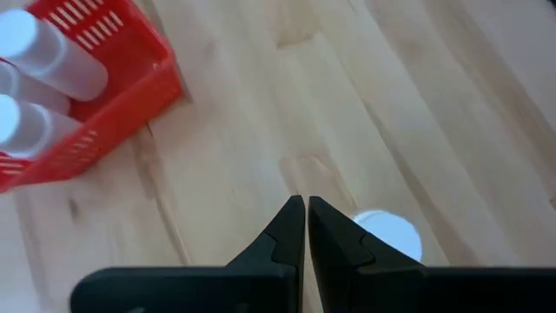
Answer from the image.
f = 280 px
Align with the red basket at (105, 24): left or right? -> Left.
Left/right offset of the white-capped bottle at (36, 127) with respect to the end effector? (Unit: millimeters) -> Left 174 mm.
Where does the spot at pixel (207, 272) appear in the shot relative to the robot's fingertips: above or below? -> Below.
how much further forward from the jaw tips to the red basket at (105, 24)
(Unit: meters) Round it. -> Approx. 0.17 m.
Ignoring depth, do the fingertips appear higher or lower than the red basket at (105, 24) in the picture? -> Lower.
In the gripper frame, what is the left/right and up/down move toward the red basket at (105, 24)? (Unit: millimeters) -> Left 165 mm, up 83 mm.
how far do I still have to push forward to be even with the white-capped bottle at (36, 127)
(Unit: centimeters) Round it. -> Approx. 9 cm.
